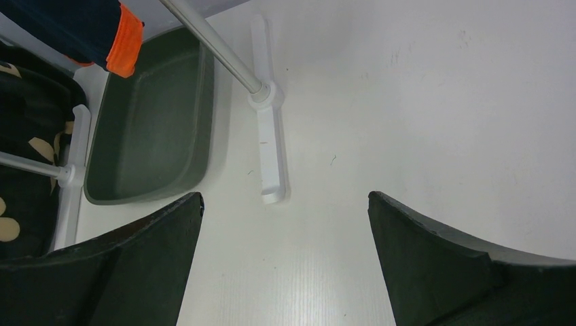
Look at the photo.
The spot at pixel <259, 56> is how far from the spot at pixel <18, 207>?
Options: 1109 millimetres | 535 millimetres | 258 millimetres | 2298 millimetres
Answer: 535 millimetres
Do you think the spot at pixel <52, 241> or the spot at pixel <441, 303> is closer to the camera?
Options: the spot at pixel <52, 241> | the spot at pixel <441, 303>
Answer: the spot at pixel <441, 303>
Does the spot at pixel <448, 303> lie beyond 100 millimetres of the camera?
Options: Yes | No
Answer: No
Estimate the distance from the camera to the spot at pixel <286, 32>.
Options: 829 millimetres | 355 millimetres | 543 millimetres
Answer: 543 millimetres
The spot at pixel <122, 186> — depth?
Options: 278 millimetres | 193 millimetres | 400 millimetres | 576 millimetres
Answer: 576 millimetres
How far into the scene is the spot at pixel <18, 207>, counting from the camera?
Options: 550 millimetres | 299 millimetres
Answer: 550 millimetres
